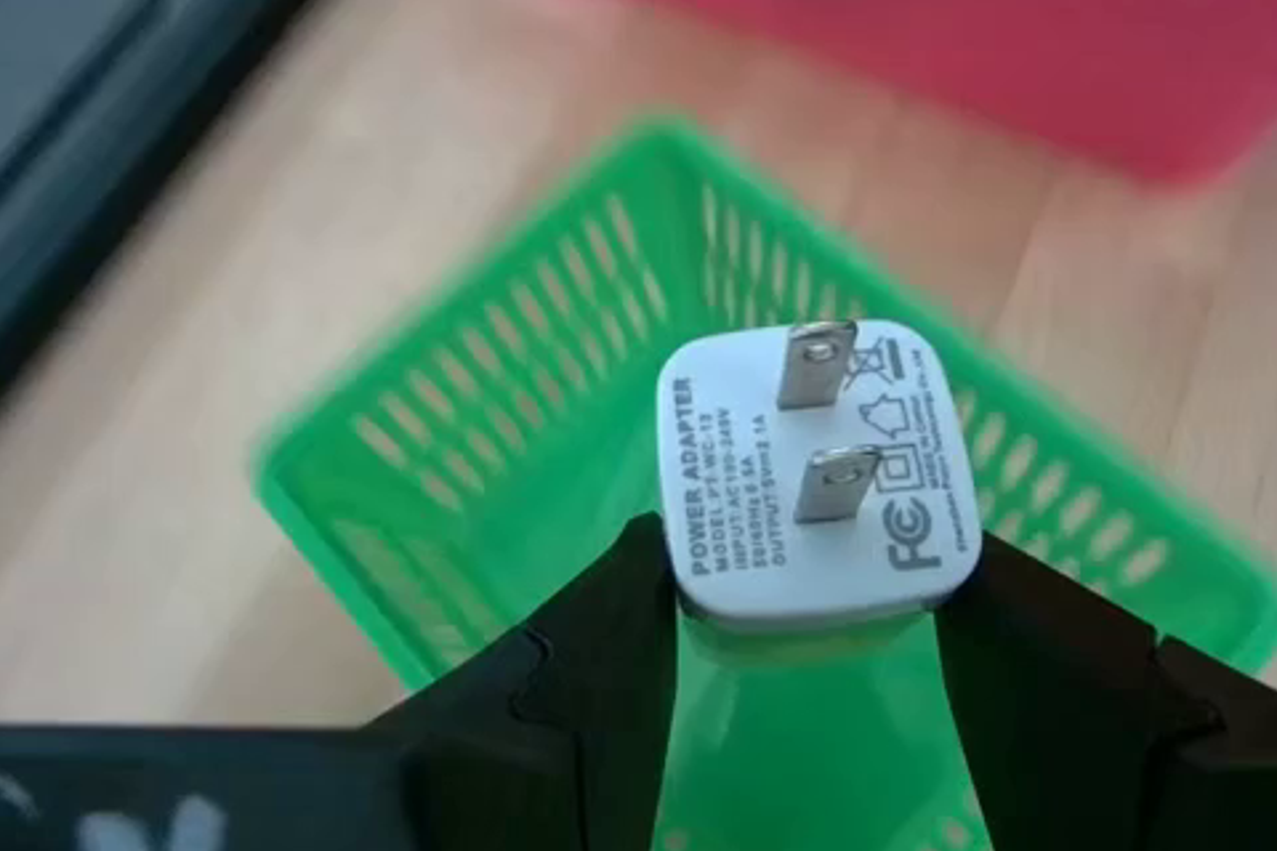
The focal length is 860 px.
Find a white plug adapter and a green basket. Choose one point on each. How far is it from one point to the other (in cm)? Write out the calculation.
White plug adapter: pixel (818, 469), depth ≈ 8.0 cm
Green basket: pixel (514, 363), depth ≈ 19.1 cm
Difference across the image ≈ 5.5 cm
Depth difference = 19.1 − 8.0 = 11.1 cm
Distance = √(difference across the image² + depth difference²) = √(5.5² + 11.1²) = 12.4 cm
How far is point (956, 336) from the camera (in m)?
0.15
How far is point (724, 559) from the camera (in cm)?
8.6
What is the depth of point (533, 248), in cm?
17.6
